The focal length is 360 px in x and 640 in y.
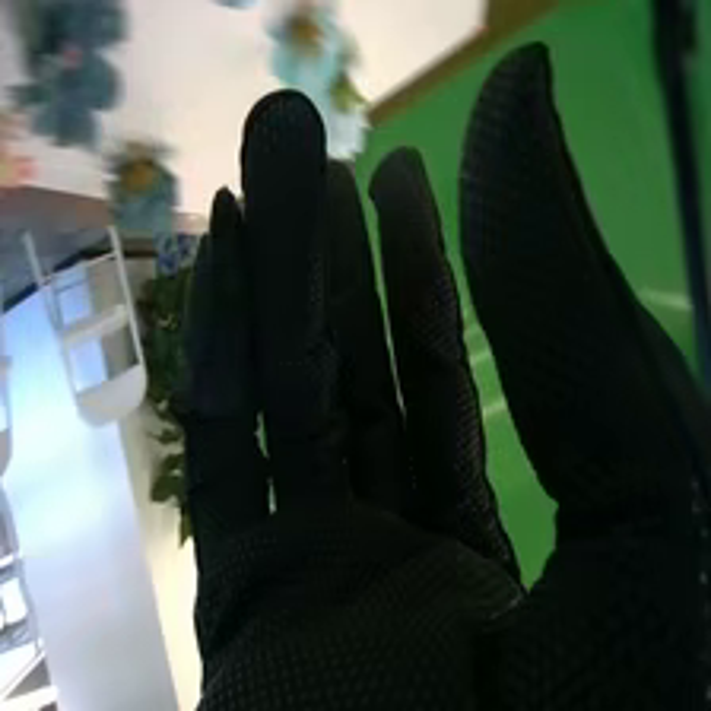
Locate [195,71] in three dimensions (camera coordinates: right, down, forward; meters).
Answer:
(-0.095, -0.092, 0.207)

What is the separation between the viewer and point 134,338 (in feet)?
8.38

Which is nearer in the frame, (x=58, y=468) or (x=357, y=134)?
(x=357, y=134)

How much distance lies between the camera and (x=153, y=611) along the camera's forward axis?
2561 millimetres

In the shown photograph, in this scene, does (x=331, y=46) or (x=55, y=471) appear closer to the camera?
(x=331, y=46)

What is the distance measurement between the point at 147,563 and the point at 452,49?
114.54 inches

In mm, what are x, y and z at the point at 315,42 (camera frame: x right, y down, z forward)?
(-25, -101, 206)

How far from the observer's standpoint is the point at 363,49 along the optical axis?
268mm

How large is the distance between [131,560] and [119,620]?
0.28m

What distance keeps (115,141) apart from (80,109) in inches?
2.93

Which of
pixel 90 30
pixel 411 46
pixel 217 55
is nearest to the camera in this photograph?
pixel 90 30

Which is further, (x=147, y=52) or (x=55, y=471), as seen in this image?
(x=55, y=471)

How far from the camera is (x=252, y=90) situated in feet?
0.80

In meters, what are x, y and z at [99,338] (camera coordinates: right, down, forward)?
(-1.789, -0.058, 2.458)

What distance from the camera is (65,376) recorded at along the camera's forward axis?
98.05 inches

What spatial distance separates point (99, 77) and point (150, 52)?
2.9 cm

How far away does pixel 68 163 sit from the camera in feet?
0.73

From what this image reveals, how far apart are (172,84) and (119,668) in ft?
10.55

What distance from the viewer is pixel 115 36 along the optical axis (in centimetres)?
16.1

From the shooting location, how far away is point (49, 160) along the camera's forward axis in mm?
212

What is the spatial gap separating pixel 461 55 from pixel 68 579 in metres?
3.33

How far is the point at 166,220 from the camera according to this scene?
251mm

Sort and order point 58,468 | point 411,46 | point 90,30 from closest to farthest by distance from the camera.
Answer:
point 90,30, point 411,46, point 58,468
